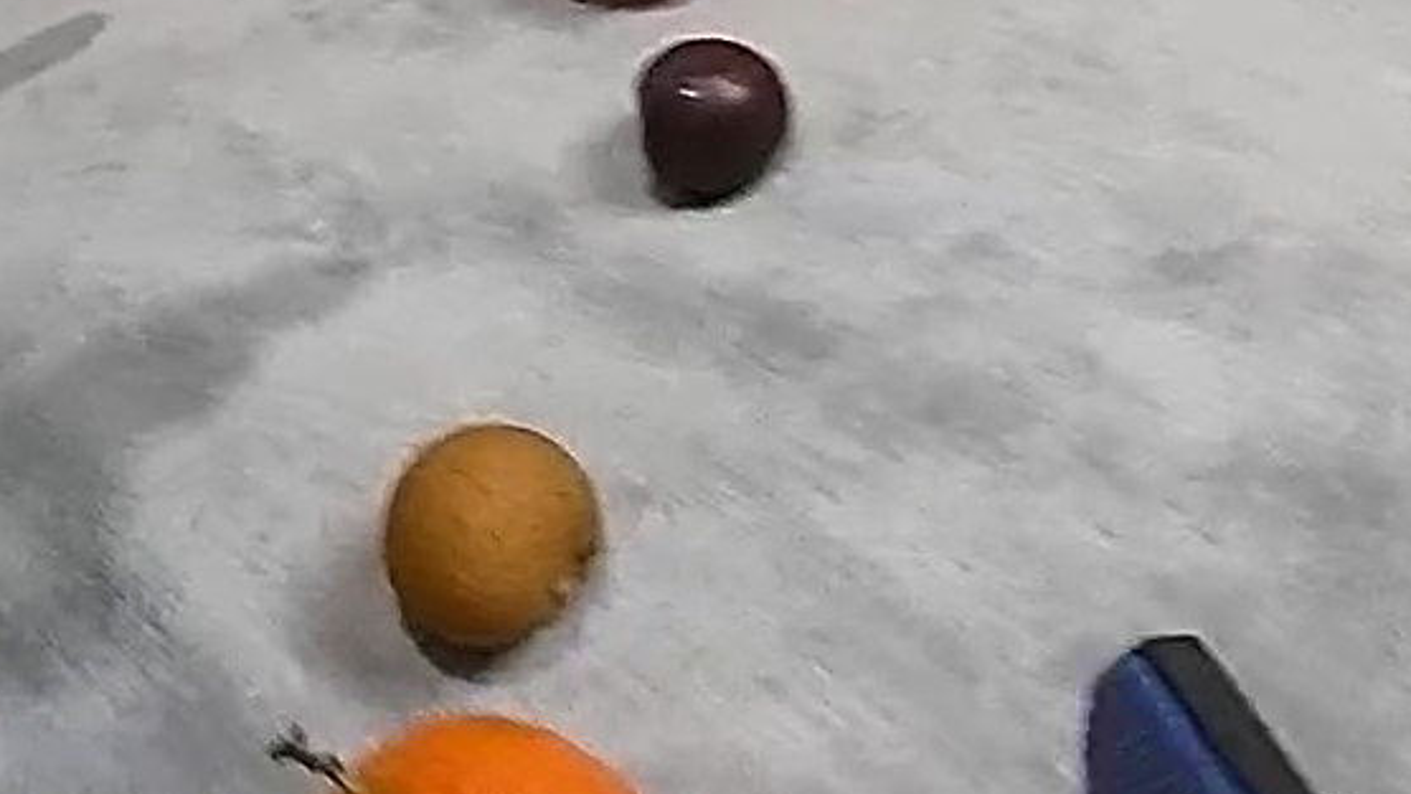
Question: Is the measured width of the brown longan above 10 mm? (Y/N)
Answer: Y

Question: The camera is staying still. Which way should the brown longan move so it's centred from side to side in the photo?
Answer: right

